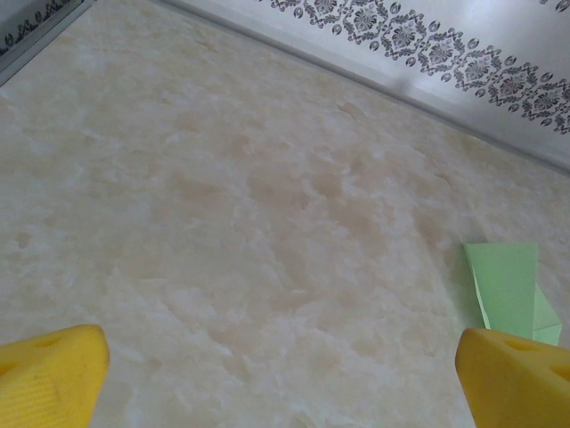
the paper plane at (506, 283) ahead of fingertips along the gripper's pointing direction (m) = 0.223
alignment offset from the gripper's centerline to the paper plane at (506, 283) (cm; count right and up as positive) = [23.2, -14.7]
